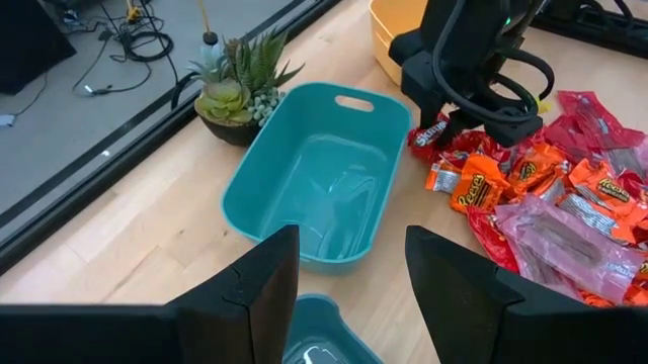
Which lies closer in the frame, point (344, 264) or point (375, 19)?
point (344, 264)

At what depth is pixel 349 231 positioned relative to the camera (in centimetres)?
36.1

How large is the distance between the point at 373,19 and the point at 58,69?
2324 millimetres

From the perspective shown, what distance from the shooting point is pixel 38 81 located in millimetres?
1923

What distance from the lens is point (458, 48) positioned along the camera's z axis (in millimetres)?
251

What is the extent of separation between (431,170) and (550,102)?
22.6cm

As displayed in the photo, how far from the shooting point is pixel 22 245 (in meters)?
0.357

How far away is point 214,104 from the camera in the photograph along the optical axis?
1.235 feet

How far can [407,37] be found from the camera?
14.94 inches

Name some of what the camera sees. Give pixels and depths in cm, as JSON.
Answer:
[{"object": "lighter teal bowl", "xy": [314, 193], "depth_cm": 38.9}]

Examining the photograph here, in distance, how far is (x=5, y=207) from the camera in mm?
1438

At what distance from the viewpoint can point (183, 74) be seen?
191.5 cm

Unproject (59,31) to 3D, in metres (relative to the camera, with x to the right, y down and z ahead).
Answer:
(-1.620, -0.928, 1.966)

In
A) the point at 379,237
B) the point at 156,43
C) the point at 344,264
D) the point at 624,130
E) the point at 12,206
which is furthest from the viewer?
the point at 156,43

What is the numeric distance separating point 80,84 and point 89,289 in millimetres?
2071

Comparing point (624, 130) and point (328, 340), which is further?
point (624, 130)

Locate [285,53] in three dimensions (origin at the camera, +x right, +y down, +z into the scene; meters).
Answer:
(-0.070, -0.222, 0.550)

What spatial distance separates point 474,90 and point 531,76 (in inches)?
10.09
